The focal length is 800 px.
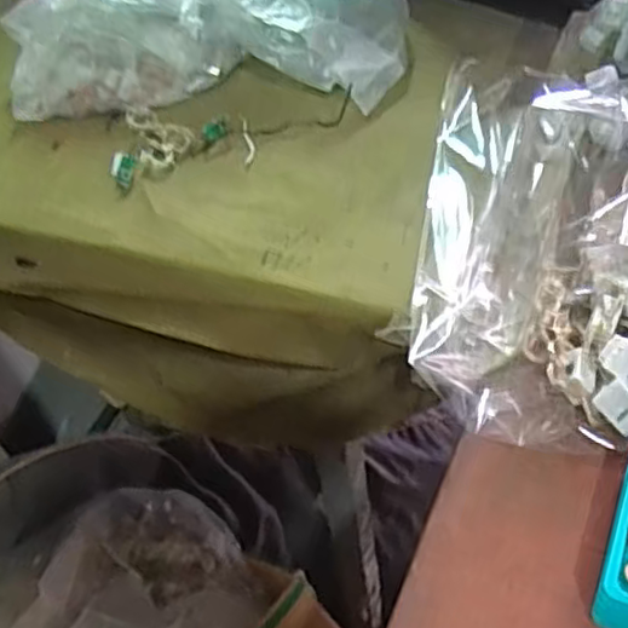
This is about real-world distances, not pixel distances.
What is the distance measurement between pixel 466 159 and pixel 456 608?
0.295m

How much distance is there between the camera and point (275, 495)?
2.912ft

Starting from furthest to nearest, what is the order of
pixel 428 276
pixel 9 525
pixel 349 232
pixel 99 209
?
pixel 9 525
pixel 99 209
pixel 349 232
pixel 428 276

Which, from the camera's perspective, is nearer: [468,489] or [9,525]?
[468,489]

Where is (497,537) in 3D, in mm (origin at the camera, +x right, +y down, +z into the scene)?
(91, 110, 384)

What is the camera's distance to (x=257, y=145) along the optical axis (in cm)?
57.9

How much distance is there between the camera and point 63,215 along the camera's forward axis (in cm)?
55.7

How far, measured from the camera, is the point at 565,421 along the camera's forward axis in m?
0.430

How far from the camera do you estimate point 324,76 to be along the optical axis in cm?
59.6

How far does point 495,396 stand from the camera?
460 millimetres

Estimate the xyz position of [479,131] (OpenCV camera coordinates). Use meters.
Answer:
(0.113, -0.123, 0.550)

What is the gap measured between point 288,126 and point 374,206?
0.367 ft

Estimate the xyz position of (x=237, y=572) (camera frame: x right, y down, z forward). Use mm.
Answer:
(-68, 231, 706)

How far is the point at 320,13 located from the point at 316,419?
28.3 centimetres

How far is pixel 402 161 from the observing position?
1.783 feet

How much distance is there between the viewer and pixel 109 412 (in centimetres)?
137.2

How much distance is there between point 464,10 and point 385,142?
17.6 cm

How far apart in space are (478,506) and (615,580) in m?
0.081

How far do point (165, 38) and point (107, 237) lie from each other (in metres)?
0.204

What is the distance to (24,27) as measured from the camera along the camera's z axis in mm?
668

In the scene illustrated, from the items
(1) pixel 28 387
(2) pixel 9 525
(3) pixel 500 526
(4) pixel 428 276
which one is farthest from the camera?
(1) pixel 28 387

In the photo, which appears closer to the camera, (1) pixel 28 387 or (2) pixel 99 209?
(2) pixel 99 209

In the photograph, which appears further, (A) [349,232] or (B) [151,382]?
(B) [151,382]
